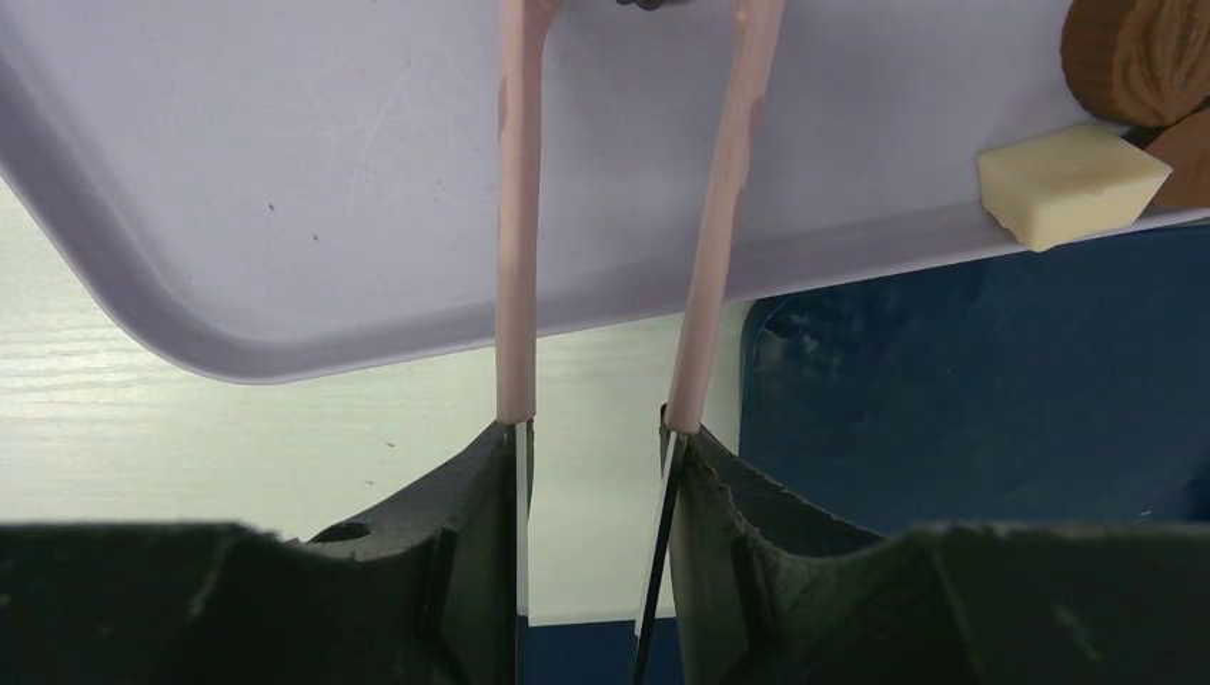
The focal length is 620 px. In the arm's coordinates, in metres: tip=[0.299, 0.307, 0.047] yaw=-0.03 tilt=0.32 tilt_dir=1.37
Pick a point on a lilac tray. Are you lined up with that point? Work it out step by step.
Lilac tray: at (250, 141)
Spot straight below the gripper: (589, 336)
Offset right in the picture ≈ -0.080 m
Offset up in the picture ≈ 0.057 m
Picture right, in the arm's axes = (cos(yaw), sin(yaw)) = (cos(-0.03), sin(-0.03)) = (1.000, -0.030)
Picture up, in the arm's axes = (-sin(yaw), cos(yaw)) = (0.030, 1.000)
Move = offset right · picture right + offset up · picture up = -0.080 · (1.000, -0.030) + 0.057 · (0.030, 1.000) = (-0.078, 0.059) m
Goal = tip + move = (0.299, 0.307) + (-0.078, 0.059) = (0.221, 0.366) m
Distance to move = √((-0.078)² + 0.059²) = 0.098 m
Lined up (within 0.02 m)? 0.098 ≥ 0.02, so no
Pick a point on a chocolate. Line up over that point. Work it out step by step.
Chocolate: at (1136, 42)
Spot straight below the gripper: (589, 336)
Offset right in the picture ≈ 0.111 m
Offset up in the picture ≈ 0.079 m
Picture right, in the arm's axes = (cos(yaw), sin(yaw)) = (cos(-0.03), sin(-0.03)) = (1.000, -0.030)
Picture up, in the arm's axes = (-sin(yaw), cos(yaw)) = (0.030, 1.000)
Move = offset right · picture right + offset up · picture up = 0.111 · (1.000, -0.030) + 0.079 · (0.030, 1.000) = (0.113, 0.076) m
Goal = tip + move = (0.299, 0.307) + (0.113, 0.076) = (0.412, 0.383) m
Distance to move = √(0.113² + 0.076²) = 0.136 m
Lined up already (within 0.02 m)? 0.136 ≥ 0.02, so no
